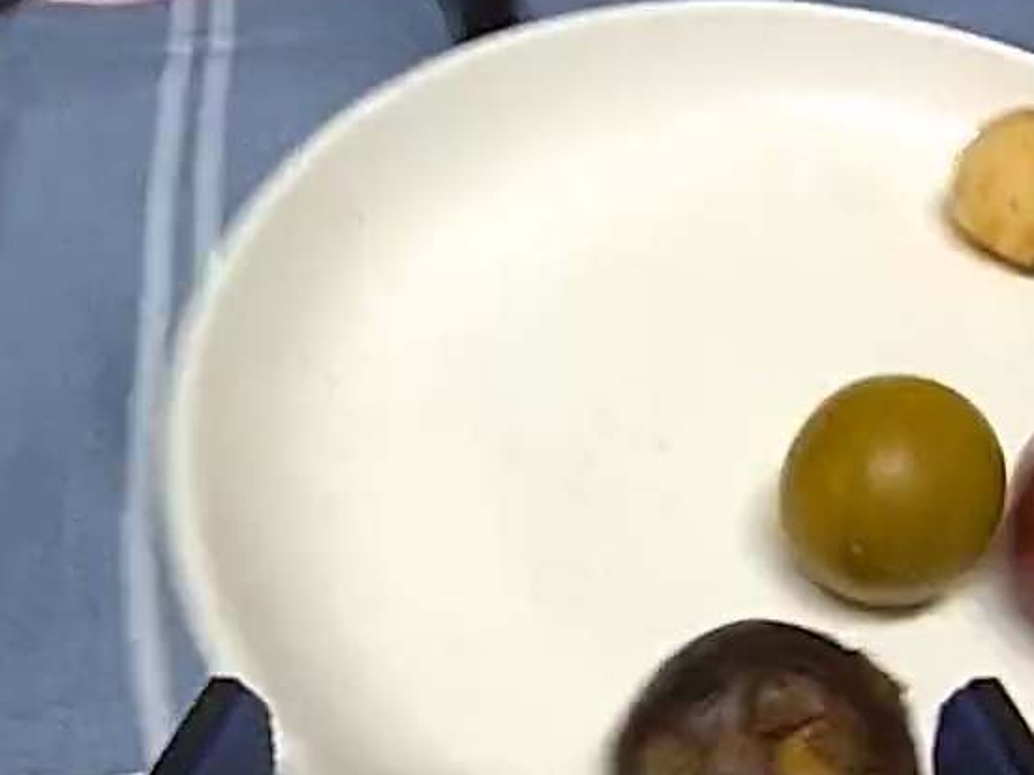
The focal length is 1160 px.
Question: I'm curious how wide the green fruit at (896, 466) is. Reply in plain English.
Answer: The true width of the green fruit at (896, 466) is 0.037 m.

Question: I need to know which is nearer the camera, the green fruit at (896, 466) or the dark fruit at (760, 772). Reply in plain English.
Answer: Checking the green fruit at (896, 466) against the dark fruit at (760, 772), the one with less depth is the dark fruit.

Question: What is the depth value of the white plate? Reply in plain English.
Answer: From the look of it, the white plate is 0.234 m from the camera.

